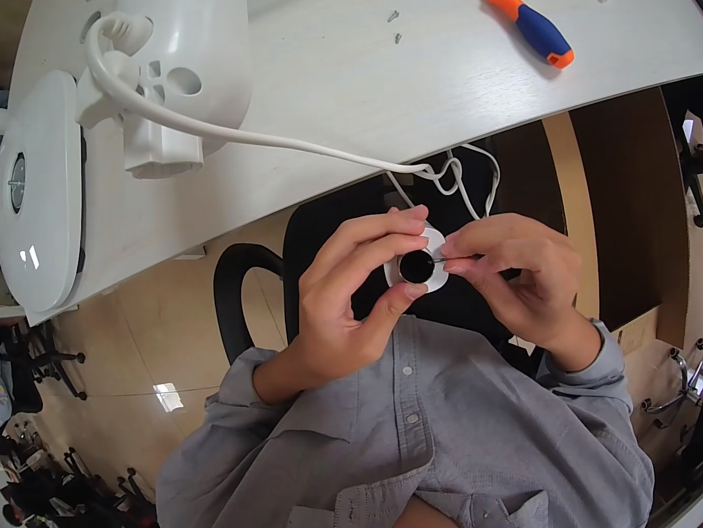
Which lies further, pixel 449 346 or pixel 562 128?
pixel 562 128

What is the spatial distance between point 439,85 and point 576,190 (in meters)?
0.373

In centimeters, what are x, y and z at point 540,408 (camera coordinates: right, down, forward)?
(16.9, 13.6, 22.8)

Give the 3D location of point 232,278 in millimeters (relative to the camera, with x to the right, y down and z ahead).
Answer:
(-201, 28, 512)

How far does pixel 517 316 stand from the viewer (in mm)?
199

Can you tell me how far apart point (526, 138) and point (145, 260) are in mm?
966

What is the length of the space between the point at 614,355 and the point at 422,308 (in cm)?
31.2

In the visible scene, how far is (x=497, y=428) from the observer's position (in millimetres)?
255

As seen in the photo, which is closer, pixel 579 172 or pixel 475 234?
pixel 475 234

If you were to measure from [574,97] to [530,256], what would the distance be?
20.8 centimetres

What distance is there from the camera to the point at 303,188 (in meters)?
0.272

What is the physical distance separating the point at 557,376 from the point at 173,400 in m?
1.570

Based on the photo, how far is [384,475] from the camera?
21.8 centimetres

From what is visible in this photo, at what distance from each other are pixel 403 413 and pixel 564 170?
45.0cm

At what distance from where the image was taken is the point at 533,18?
18.9cm

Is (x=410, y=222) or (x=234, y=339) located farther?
(x=234, y=339)

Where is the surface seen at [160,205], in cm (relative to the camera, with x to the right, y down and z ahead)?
(-20.5, -5.8, 28.9)

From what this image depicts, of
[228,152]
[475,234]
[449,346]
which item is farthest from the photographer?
[449,346]

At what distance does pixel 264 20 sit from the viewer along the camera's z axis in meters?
0.246

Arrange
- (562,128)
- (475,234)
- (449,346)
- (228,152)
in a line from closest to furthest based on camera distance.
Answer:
(475,234) → (228,152) → (449,346) → (562,128)

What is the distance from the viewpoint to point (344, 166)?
0.873ft

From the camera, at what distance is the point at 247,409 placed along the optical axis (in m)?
0.307

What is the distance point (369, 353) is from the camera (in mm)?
217
